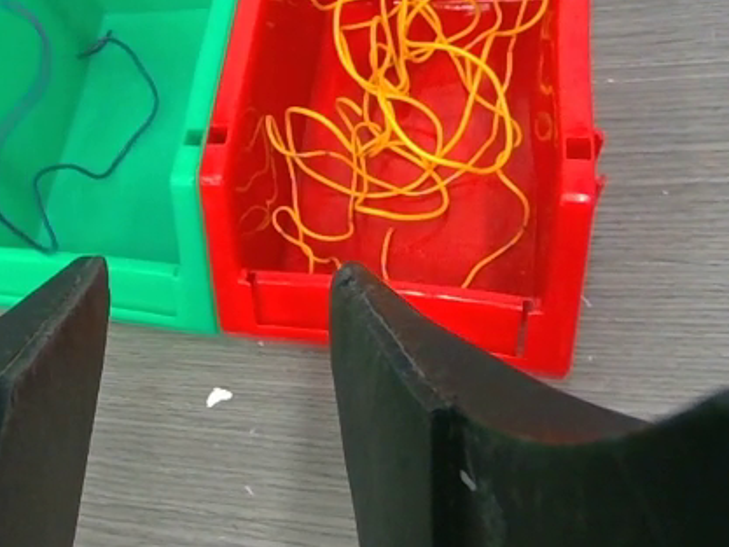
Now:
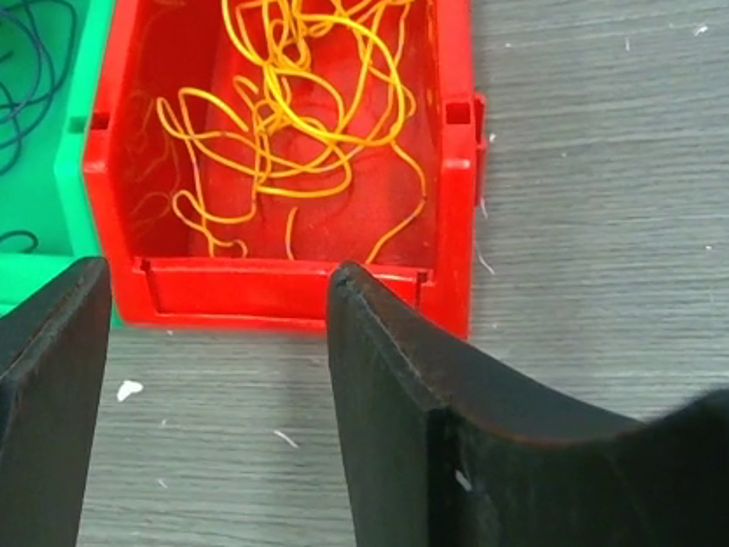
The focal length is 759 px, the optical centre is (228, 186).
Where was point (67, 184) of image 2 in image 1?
[181, 193]
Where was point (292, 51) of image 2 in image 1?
[392, 75]
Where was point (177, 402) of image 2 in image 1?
[266, 412]
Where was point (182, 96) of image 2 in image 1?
[289, 115]
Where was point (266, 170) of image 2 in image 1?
[363, 190]
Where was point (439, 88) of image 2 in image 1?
[553, 120]
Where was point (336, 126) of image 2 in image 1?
[435, 151]
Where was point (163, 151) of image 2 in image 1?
[264, 166]
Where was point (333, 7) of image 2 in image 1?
[434, 34]
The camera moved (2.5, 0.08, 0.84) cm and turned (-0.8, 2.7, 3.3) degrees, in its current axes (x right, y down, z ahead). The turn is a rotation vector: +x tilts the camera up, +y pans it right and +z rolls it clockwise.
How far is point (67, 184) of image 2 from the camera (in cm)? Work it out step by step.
Match in image 1: (181, 193)
Lens distortion: small
With the camera's turn undone = (181, 193) rotated by (0.8, -2.7, -3.3) degrees = (145, 186)
Shift in x = 145 - 67 = 78 px
Pixels from centre = 145 - 228 = -83 px
Depth = (focal length × move right - pixels from centre × move ahead) / shift = (759 × 2.5 - (-83) × 0.84) / 78 = (1897.5 - (-69.72)) / 78 = 1967.22 / 78 = 25.2 cm
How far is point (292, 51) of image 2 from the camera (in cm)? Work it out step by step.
Match in image 1: (392, 75)
Lens distortion: small
With the camera's turn undone = (392, 75) rotated by (0.8, -2.7, -3.3) degrees = (348, 57)
Shift in x = 348 - 292 = 56 px
Pixels from centre = 348 - 228 = 120 px
Depth = (focal length × move right - pixels from centre × move ahead) / shift = (759 × 2.5 - 120 × 0.84) / 56 = (1897.5 - 100.8) / 56 = 1796.7 / 56 = 32.1 cm
